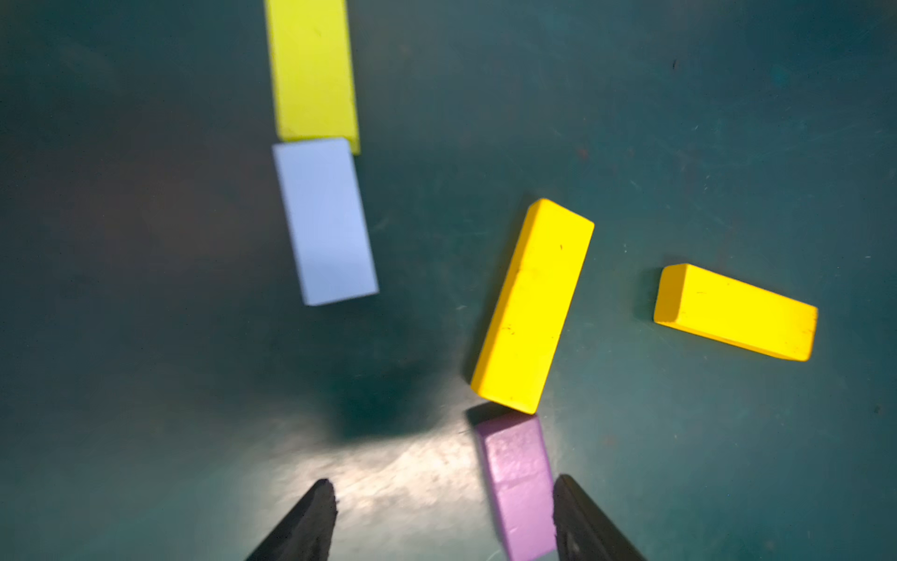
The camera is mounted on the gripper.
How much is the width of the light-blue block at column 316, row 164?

Around 29 millimeters, I'd say.

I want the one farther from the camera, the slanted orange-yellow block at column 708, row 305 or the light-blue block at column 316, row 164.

The slanted orange-yellow block, I'd say.

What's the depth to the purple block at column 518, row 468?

It's 143 millimeters away.

